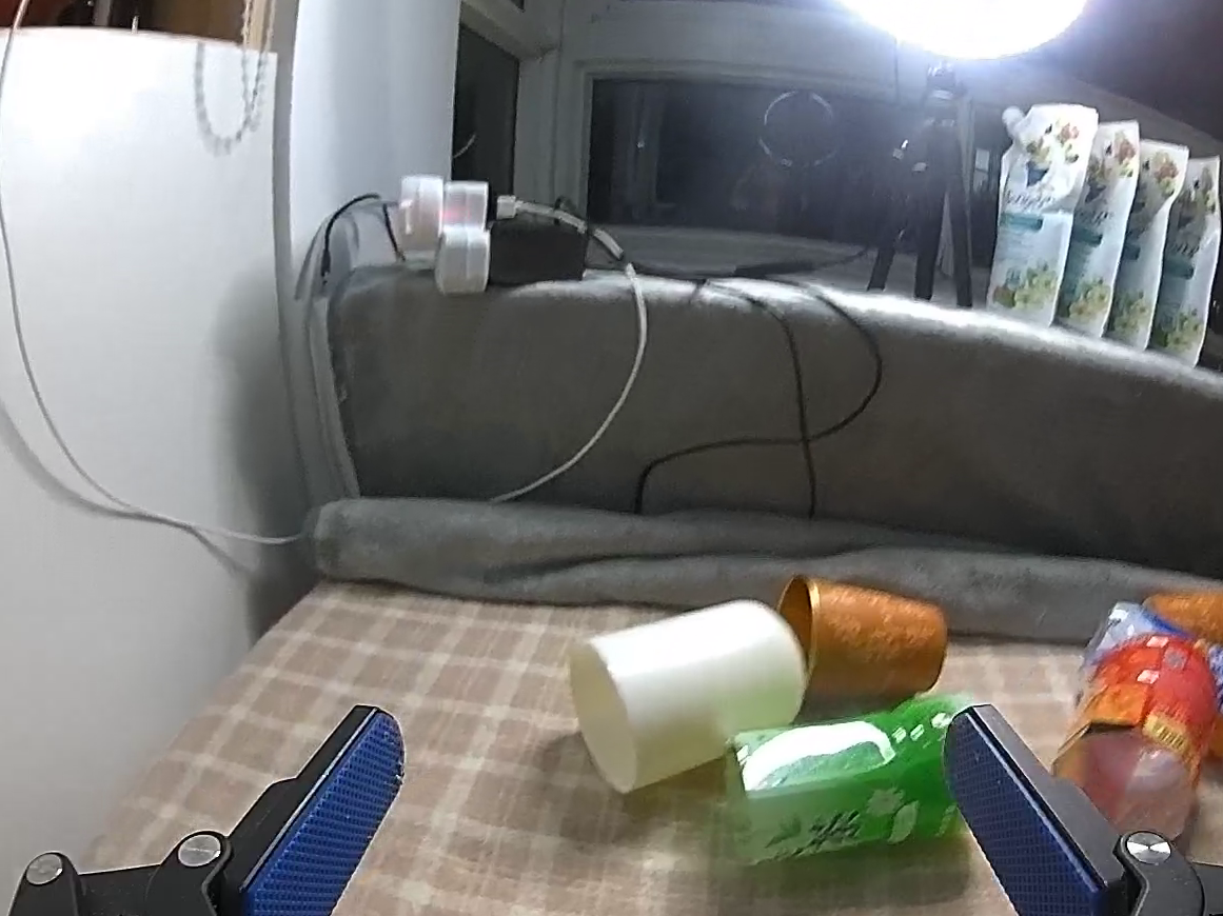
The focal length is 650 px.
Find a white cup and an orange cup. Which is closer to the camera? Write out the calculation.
White cup: pixel (661, 695), depth: about 25.3 cm
Orange cup: pixel (876, 648), depth: about 30.8 cm
Comparison: 25.3 < 30.8
Closer: white cup
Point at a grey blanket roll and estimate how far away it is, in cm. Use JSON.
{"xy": [519, 552], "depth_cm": 39.5}
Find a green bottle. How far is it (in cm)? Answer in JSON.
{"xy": [865, 780], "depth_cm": 22.5}
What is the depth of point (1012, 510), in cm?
40.2
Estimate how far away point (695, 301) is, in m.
0.372
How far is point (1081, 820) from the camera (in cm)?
6.9
